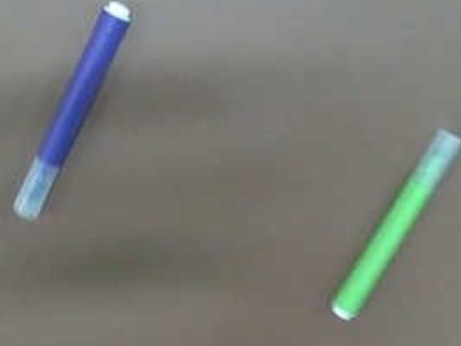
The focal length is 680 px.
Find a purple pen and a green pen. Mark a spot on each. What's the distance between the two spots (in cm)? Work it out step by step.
Purple pen: at (113, 23), depth ≈ 35.9 cm
Green pen: at (399, 219), depth ≈ 40.7 cm
Offset across the image ≈ 19.8 cm
Depth offset = 40.7 - 35.9 = 4.8 cm
Distance = sqrt(offset across the image^2 + depth offset^2) = sqrt(19.8^2 + 4.8^2) = 20.4 cm
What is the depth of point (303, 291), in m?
0.431
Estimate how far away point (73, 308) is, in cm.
42.8
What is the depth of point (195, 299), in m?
0.430
